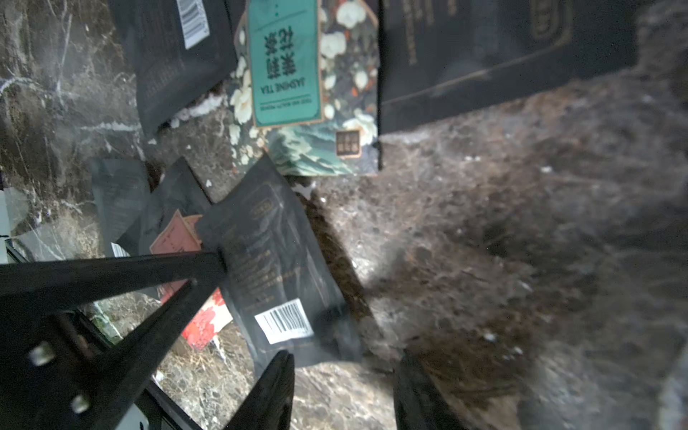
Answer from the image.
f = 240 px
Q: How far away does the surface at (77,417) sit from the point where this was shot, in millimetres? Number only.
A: 81
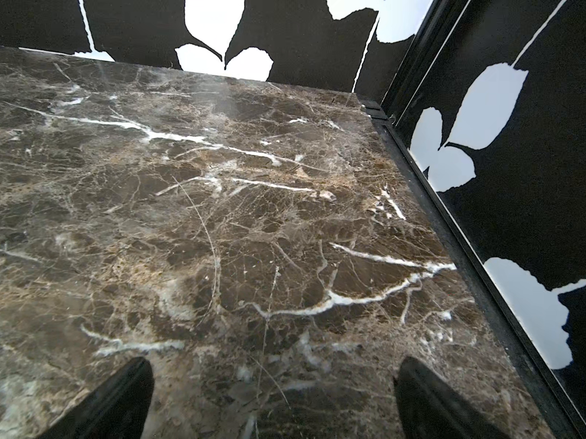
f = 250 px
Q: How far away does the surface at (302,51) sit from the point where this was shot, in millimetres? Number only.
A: 362
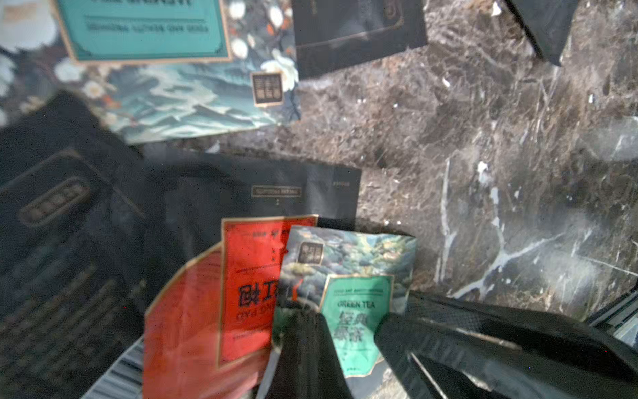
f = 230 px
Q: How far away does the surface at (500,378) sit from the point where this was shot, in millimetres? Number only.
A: 69
